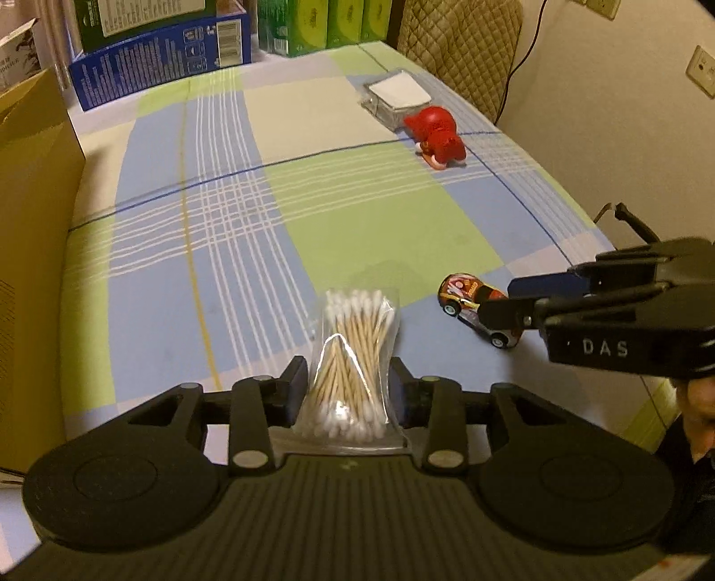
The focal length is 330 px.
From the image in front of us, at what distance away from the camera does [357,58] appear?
45.4cm

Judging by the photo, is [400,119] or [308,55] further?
[308,55]

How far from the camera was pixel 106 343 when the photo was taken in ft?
0.58

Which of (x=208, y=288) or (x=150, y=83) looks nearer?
(x=208, y=288)

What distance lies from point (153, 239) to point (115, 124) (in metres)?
0.24

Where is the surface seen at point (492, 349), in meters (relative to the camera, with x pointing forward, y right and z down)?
(0.204, 0.095, 0.044)

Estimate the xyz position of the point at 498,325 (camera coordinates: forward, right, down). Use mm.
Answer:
(180, 87, 25)

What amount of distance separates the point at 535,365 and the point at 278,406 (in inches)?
7.22

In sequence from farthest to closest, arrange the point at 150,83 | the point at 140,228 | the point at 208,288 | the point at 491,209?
1. the point at 150,83
2. the point at 491,209
3. the point at 140,228
4. the point at 208,288

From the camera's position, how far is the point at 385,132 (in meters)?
0.33

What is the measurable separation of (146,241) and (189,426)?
0.21 meters

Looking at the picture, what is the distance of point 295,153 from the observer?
0.30 metres

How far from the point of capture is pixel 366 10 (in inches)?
17.56

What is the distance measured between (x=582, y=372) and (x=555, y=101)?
2.643 feet

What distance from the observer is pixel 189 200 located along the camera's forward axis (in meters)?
0.25

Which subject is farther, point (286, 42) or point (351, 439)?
point (286, 42)

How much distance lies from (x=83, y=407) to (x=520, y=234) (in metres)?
0.36

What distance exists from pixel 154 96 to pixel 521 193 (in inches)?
18.70

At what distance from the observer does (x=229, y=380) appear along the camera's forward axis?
178 mm

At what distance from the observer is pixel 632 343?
0.09m

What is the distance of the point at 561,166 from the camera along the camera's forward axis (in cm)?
73.4

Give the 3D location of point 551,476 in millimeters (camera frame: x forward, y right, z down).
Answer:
(48, 39, 37)

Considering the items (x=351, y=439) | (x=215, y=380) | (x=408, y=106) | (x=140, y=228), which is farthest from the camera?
(x=408, y=106)
